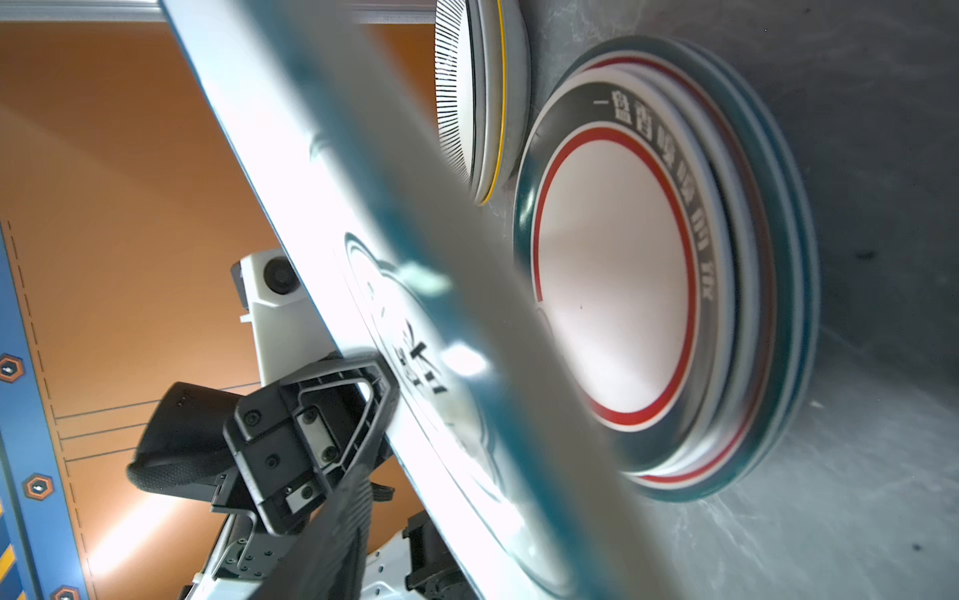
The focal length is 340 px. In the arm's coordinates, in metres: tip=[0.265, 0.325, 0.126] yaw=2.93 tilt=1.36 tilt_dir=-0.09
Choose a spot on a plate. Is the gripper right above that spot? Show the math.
Plate: at (627, 265)
Going straight down, the gripper lands at: (724, 430)
Offset right in the image ≈ -0.066 m
Offset up in the image ≈ 0.022 m
Image right, in the arm's axes = (cos(yaw), sin(yaw)) = (cos(2.93), sin(2.93)) = (-0.978, 0.210)
Image up, in the arm's axes = (-sin(yaw), cos(yaw)) = (-0.210, -0.978)
Move = offset right * image right + offset up * image up = -0.066 * (-0.978, 0.210) + 0.022 * (-0.210, -0.978) = (0.060, -0.035) m
New position = tip + move = (0.265, 0.325) + (0.060, -0.035) = (0.325, 0.290) m
Length of the move = sqrt(0.060^2 + (-0.035)^2) = 0.069 m
Lined up (within 0.02 m)? 0.069 >= 0.02, so no
